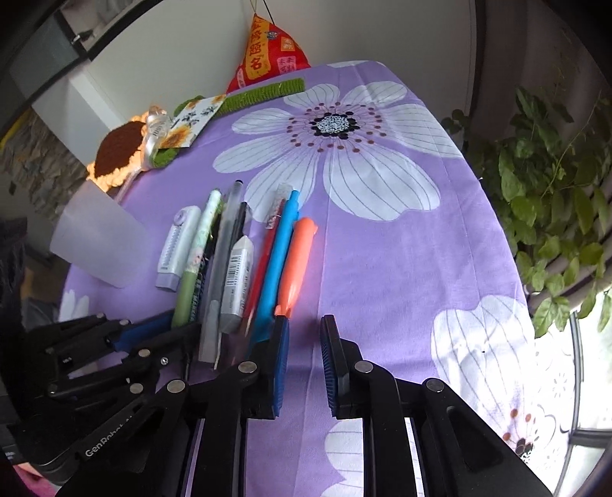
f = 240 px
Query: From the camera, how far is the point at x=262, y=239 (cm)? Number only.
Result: 17.0
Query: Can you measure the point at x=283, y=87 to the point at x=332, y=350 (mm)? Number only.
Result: 322
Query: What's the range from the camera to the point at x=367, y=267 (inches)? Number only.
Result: 5.5
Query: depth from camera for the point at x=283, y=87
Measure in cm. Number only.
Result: 25.7
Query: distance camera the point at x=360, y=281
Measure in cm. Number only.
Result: 13.6
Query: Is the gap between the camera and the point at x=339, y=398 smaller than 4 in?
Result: Yes
